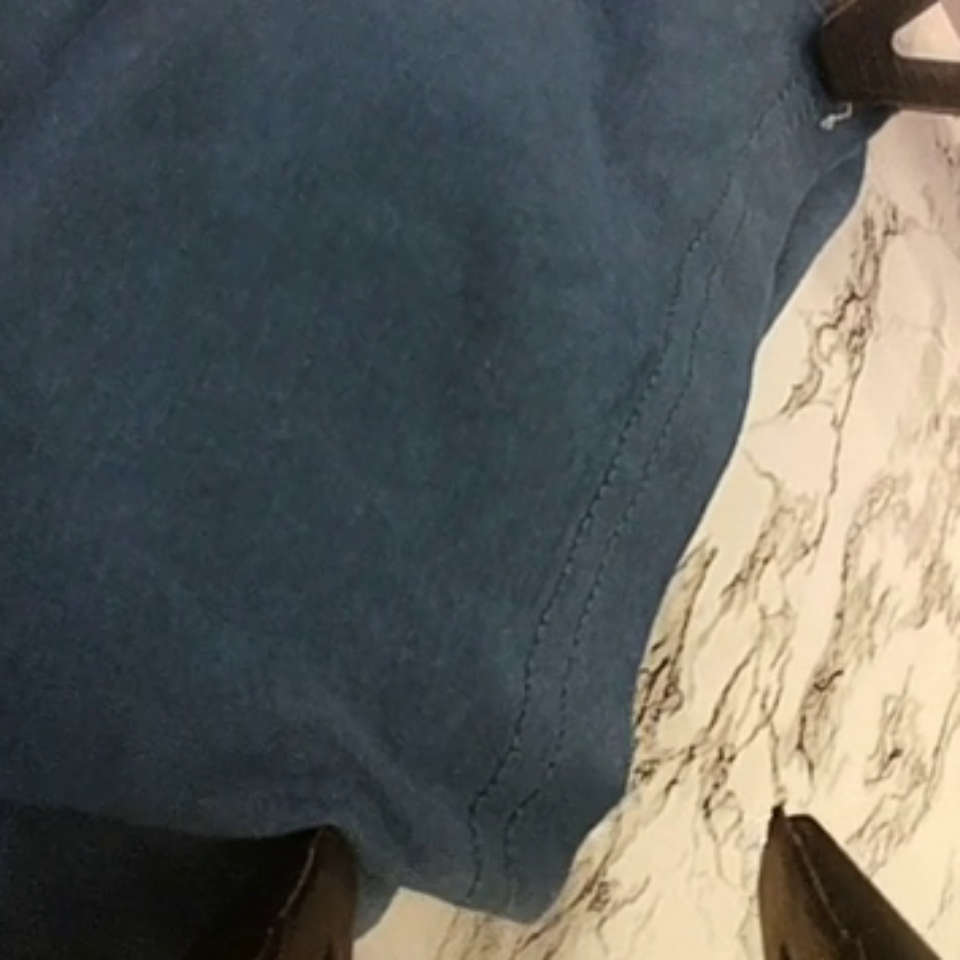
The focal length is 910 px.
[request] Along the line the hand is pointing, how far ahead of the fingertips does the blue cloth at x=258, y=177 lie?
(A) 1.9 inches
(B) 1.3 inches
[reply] A
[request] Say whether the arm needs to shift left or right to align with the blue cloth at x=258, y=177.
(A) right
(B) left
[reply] B
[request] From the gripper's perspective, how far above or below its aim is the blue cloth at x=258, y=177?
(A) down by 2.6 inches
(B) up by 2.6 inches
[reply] B
